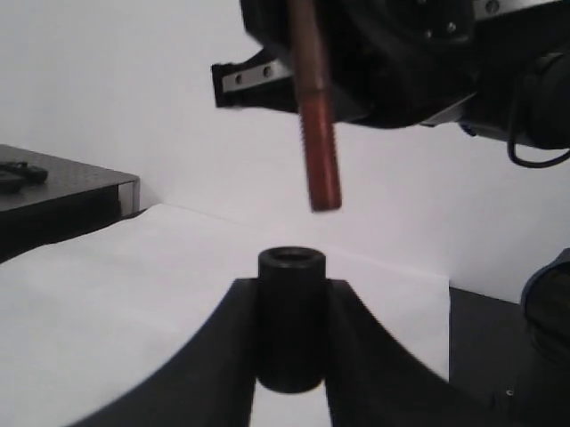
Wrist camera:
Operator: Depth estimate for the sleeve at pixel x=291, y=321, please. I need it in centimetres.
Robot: Roughly 10.6 centimetres
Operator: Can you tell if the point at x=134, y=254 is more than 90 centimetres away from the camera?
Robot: Nope
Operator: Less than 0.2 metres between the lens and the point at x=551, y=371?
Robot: Nope
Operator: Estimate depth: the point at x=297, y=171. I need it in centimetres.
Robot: Roughly 80.5 centimetres
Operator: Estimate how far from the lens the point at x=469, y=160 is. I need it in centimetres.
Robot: Roughly 72.4 centimetres
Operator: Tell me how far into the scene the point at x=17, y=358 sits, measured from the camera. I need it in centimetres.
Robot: Roughly 44.6 centimetres
